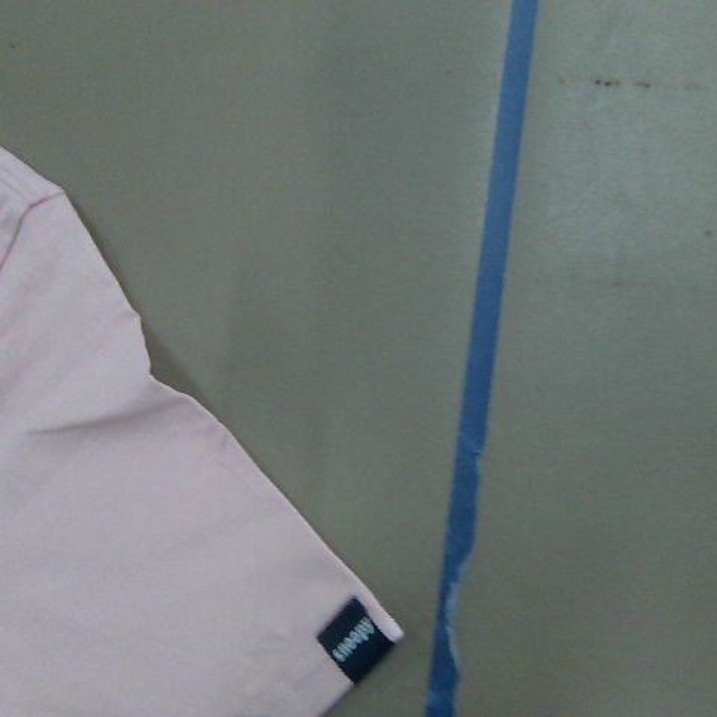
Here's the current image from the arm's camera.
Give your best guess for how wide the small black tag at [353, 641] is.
Roughly 20 millimeters

